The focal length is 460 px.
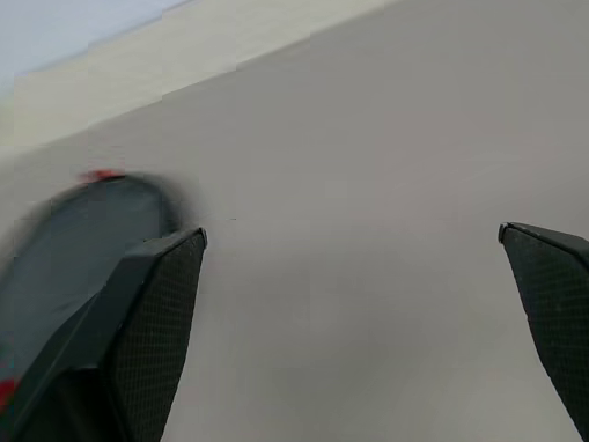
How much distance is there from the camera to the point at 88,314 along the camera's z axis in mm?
68

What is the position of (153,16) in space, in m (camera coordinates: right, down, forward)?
(-0.143, -0.208, 0.457)

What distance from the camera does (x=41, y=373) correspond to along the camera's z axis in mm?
60

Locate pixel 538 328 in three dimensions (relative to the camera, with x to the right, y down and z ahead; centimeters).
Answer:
(4.9, 2.1, 9.1)

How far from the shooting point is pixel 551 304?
0.085 meters

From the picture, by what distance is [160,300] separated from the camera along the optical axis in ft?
0.257

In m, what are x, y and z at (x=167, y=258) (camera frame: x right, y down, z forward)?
(-0.023, 0.007, 0.082)

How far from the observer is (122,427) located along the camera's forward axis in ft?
0.218

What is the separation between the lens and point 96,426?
2.57 inches

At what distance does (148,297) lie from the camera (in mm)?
73

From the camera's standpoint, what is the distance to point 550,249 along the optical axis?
0.282 feet

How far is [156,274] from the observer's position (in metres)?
0.076
